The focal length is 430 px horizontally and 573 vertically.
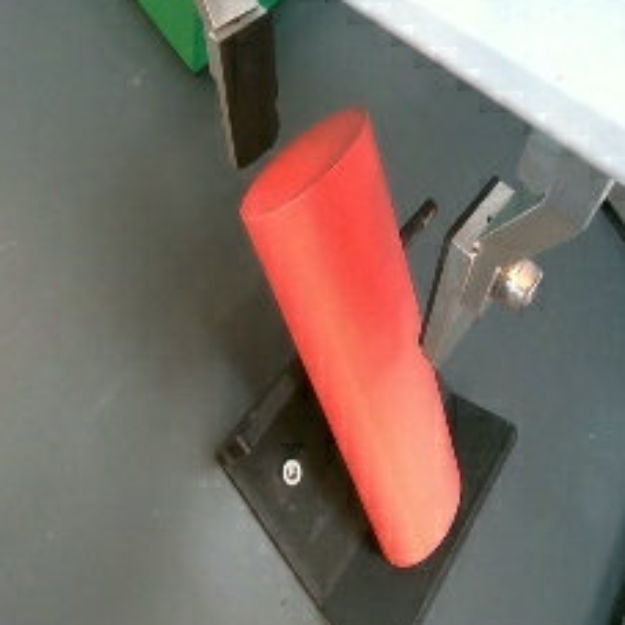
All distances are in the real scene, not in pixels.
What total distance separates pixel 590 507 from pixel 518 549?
6.5 centimetres

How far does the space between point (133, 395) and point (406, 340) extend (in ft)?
0.438

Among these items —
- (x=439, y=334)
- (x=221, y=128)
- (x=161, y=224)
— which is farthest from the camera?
(x=221, y=128)

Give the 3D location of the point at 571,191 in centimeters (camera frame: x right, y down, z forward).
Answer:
(5.5, -1.9, 9.0)

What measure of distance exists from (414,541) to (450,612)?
66mm

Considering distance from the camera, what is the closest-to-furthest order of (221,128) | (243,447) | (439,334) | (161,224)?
(439,334), (243,447), (161,224), (221,128)

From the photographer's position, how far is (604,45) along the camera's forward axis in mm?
65

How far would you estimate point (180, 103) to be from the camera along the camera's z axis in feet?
0.822

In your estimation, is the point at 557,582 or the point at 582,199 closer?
the point at 582,199

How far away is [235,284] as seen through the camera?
23.8cm

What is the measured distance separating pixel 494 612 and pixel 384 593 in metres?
0.087

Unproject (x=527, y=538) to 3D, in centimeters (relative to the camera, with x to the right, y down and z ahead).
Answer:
(13.2, 10.4, 26.1)

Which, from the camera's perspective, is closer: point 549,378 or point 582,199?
point 582,199

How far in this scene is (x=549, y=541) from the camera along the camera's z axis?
0.266 meters

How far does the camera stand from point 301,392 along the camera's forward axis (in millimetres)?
228

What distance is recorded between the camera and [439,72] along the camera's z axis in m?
0.323

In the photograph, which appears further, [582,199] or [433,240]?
[433,240]

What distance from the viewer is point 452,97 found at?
32.3 cm

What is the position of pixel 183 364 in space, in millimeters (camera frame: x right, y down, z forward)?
(-66, 20, 220)

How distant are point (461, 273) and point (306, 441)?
0.432ft

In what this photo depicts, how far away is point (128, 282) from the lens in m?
0.220

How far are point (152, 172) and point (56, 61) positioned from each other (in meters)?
0.068

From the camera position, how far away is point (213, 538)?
0.678 ft
